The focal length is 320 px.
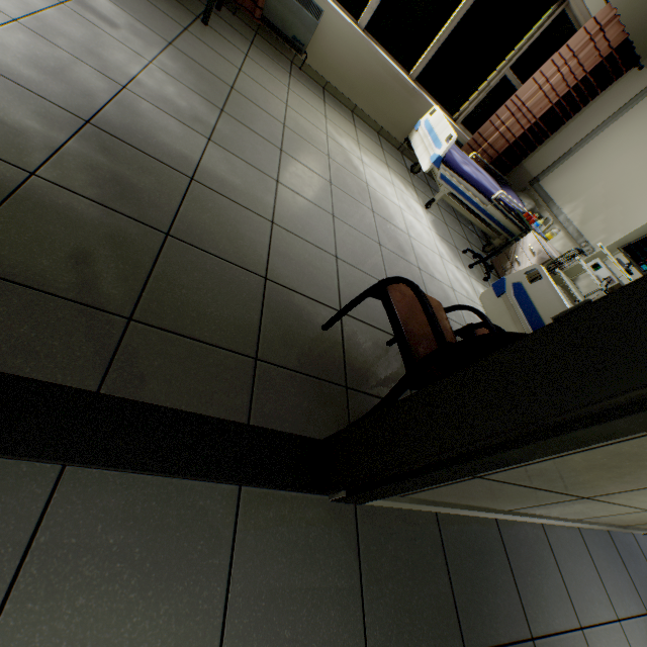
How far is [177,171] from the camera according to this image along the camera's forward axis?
176 cm

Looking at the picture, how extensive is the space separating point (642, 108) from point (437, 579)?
5.86 meters

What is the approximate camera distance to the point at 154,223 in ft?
4.83

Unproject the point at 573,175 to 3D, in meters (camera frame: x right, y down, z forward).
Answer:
(3.50, -2.07, 4.53)

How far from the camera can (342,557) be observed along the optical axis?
117 cm

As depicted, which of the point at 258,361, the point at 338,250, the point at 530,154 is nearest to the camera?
the point at 258,361

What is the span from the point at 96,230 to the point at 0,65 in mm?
958

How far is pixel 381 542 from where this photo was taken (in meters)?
1.29

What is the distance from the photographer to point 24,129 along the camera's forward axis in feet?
4.38

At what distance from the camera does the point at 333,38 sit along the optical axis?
158 inches

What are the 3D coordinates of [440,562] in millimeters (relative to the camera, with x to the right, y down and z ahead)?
(509, 1042, 1410)

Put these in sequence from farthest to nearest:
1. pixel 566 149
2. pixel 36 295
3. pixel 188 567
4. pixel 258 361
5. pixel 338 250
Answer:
pixel 566 149 > pixel 338 250 > pixel 258 361 > pixel 36 295 > pixel 188 567

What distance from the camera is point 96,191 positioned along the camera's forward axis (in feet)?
4.53

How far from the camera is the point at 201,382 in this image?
47.5 inches

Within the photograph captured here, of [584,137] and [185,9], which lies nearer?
[185,9]

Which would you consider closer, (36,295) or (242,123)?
(36,295)

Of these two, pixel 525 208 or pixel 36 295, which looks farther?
pixel 525 208

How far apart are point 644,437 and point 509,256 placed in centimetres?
399

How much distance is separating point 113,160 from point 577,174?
18.2 ft

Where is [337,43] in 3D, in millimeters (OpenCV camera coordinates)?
(171, -3507, 4059)

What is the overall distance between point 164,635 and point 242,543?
26 cm

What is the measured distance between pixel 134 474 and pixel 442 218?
179 inches

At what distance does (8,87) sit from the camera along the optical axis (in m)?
1.40
